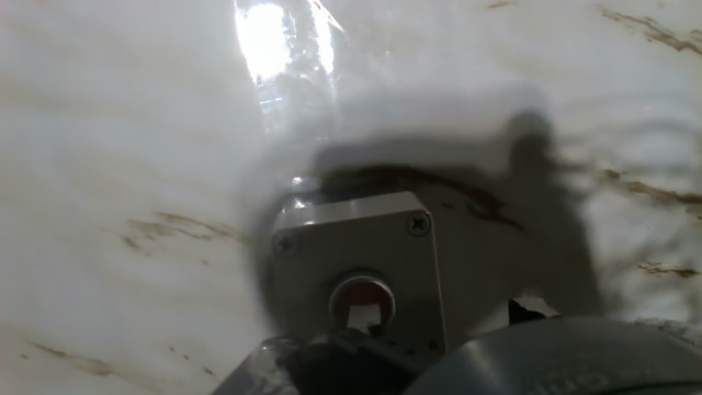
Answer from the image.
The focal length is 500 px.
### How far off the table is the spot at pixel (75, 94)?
0.0 cm.

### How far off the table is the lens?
29.3 cm.

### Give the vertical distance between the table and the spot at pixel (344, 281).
8.9 cm.

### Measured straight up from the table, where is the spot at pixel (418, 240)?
8.3 cm.

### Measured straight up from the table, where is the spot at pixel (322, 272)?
8.4 cm.

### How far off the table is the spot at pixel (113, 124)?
0.0 cm.

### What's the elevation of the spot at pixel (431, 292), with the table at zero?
8.5 cm.

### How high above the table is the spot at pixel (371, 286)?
9.1 cm.

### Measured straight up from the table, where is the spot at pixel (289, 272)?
8.4 cm.

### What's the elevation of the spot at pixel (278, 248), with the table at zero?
8.3 cm.

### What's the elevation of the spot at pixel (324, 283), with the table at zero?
8.4 cm.

